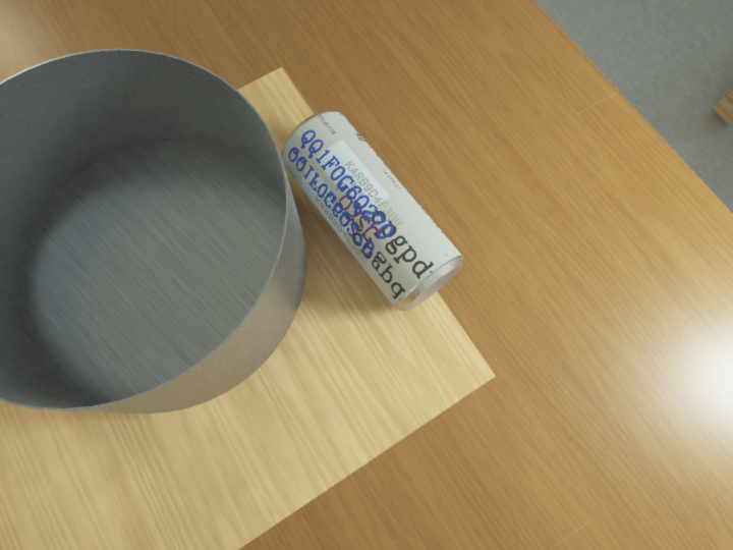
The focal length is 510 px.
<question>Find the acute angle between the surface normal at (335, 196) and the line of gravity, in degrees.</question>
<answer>Roughly 40°.</answer>
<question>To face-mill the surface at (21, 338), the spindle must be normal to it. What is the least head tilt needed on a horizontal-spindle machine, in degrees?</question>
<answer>Roughly 1°.</answer>
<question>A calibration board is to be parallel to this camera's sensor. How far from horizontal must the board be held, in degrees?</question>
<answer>Roughly 16°.</answer>
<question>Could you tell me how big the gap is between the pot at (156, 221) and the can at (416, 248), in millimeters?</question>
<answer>Roughly 6mm.</answer>
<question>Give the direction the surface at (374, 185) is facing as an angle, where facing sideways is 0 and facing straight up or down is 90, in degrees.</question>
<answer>Roughly 80°.</answer>
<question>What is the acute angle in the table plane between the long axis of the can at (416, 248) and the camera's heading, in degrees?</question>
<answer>Roughly 38°.</answer>
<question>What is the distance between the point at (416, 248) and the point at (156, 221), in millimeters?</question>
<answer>Roughly 187mm.</answer>
